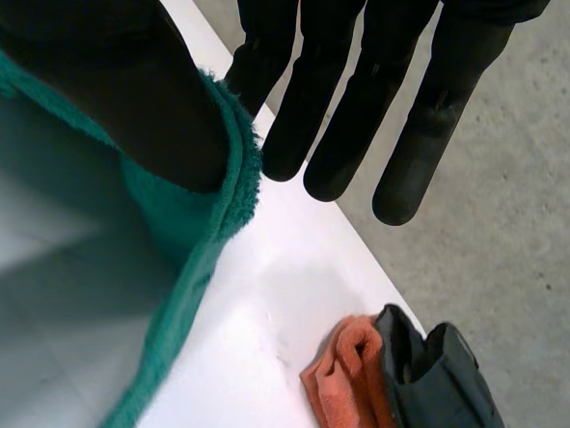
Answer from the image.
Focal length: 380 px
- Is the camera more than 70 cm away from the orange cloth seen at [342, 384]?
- nope
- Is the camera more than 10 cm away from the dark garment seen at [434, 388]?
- yep
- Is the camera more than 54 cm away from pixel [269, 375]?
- nope
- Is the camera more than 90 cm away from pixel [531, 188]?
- nope
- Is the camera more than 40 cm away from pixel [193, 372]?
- nope
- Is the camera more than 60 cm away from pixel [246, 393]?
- nope
